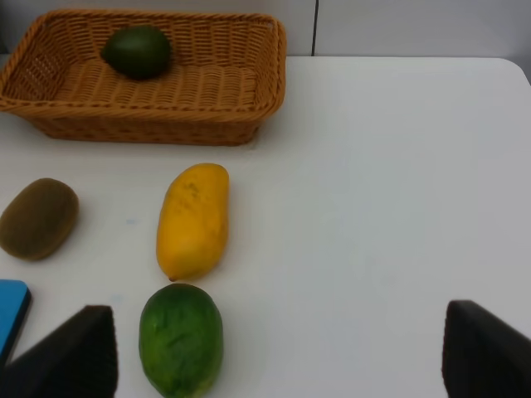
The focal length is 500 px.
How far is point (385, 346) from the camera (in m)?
0.389
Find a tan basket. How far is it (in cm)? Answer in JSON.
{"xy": [221, 86], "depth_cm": 59.1}
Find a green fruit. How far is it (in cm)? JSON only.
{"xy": [181, 327], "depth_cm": 32.8}
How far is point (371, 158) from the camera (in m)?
0.519
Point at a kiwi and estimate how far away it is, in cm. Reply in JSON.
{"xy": [37, 221], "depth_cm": 42.7}
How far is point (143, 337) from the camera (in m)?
0.336
